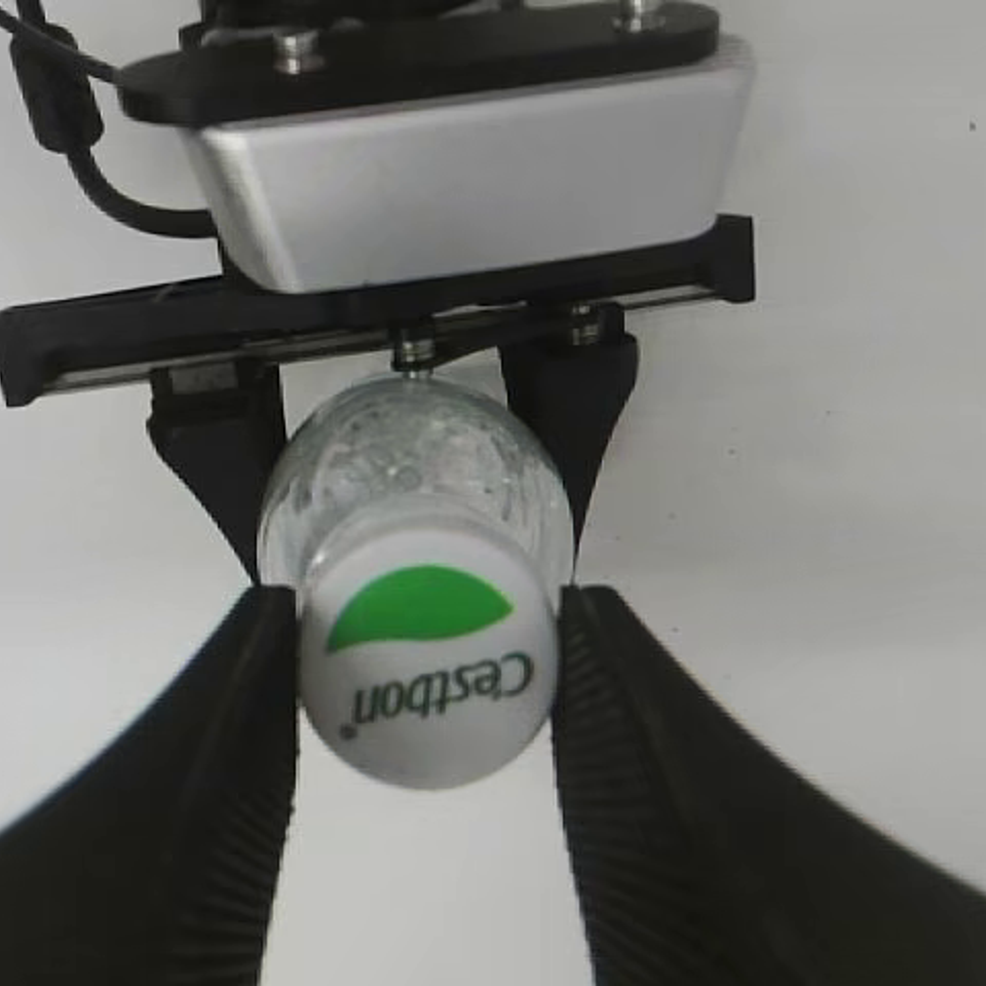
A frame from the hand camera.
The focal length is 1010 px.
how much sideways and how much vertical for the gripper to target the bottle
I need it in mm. Left by 2 mm, up by 20 mm.
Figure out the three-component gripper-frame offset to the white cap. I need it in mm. Left by 0 mm, up by 8 mm, back by 10 mm.
